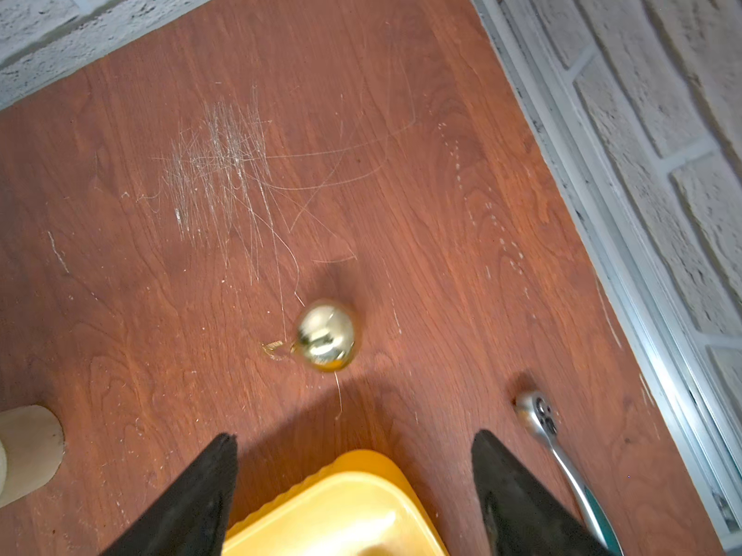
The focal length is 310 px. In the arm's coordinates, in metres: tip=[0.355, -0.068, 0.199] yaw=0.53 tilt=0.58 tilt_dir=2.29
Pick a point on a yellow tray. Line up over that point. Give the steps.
Yellow tray: at (353, 510)
Where the gripper would land: (382, 356)
Offset right in the image: about -0.024 m
Offset up in the image: about -0.125 m
Image right, in the arm's axes = (cos(yaw), sin(yaw)) = (cos(0.53), sin(0.53)) = (0.863, 0.506)
Image up, in the arm's axes = (-sin(yaw), cos(yaw)) = (-0.506, 0.863)
Move = offset right * image right + offset up * image up = -0.024 * (0.863, 0.506) + (-0.125) * (-0.506, 0.863) = (0.043, -0.120) m
New position = tip + move = (0.355, -0.068) + (0.043, -0.120) = (0.398, -0.188) m
Length of the move = sqrt(0.043^2 + (-0.120)^2) = 0.127 m
Lined up to begin with (within 0.02 m)? 0.127 >= 0.02, so no
